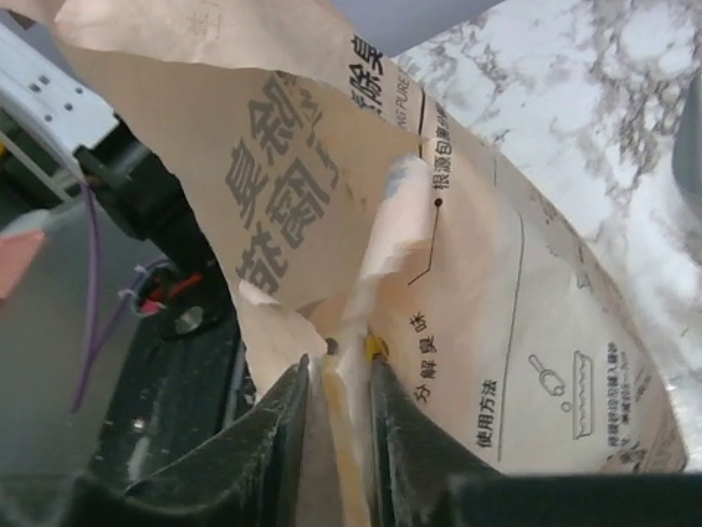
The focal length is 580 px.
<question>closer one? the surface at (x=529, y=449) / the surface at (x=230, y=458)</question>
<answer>That would be the surface at (x=230, y=458).</answer>
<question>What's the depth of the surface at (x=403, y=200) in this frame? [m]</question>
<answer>Approximately 0.149 metres.</answer>
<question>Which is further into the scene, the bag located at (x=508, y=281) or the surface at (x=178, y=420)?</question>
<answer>The surface at (x=178, y=420) is farther.</answer>
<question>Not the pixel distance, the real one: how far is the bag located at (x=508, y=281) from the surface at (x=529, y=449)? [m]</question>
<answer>Roughly 0.045 metres in a straight line.</answer>
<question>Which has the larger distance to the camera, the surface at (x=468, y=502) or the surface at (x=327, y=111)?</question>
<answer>The surface at (x=327, y=111) is the farther one.</answer>
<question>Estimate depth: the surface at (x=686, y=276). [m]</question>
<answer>The surface at (x=686, y=276) sits about 0.308 metres away.</answer>
